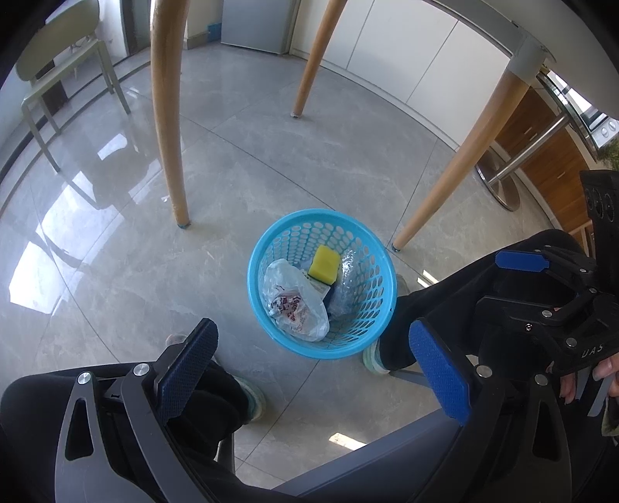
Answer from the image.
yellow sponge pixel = x=325, y=263
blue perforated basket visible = Yes.
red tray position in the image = Red tray not visible.
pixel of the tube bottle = Not in view.
